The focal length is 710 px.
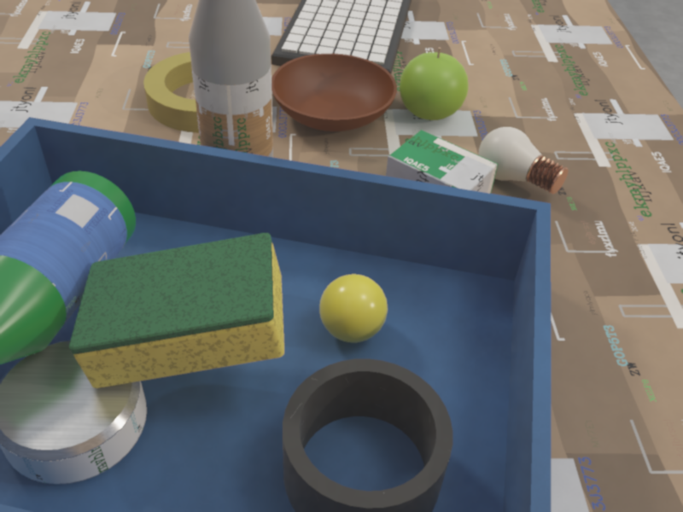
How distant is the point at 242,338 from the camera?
39.7 centimetres

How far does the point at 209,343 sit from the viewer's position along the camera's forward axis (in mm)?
397

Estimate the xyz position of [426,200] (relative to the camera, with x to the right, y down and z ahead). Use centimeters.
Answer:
(6.1, -4.0, 51.1)

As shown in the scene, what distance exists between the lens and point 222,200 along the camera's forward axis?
1.816 ft

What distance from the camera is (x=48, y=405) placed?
40.7 cm

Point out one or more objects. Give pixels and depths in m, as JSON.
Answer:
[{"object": "can", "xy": [66, 418], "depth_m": 0.401}, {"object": "sponge", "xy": [180, 311], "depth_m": 0.399}, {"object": "bowl", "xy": [333, 90], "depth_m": 0.729}]

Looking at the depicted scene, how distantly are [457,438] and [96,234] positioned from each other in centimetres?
26.5

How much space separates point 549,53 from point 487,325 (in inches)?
17.31

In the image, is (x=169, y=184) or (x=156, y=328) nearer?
(x=156, y=328)

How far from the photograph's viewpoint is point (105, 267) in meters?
0.440

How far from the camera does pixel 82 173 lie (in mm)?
487

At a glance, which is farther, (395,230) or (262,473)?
(395,230)

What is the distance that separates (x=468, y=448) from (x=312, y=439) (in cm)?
9.7

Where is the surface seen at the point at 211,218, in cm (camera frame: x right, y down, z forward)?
(-10.5, -3.1, 56.9)

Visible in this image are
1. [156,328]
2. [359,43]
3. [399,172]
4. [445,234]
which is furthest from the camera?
[359,43]

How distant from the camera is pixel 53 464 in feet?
1.281

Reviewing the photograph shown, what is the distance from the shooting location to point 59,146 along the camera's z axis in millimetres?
550

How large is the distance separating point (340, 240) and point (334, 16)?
1.239 feet
